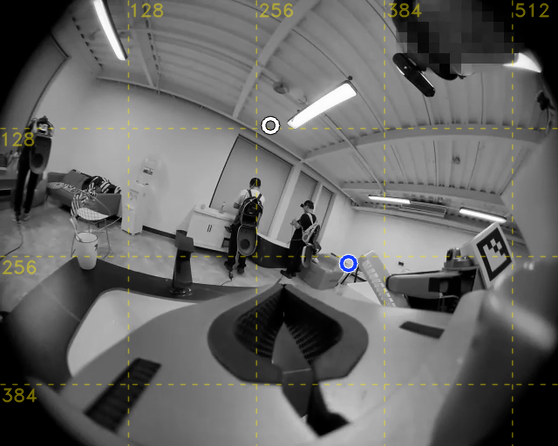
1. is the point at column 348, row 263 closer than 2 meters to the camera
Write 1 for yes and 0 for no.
0
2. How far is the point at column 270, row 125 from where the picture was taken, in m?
2.42
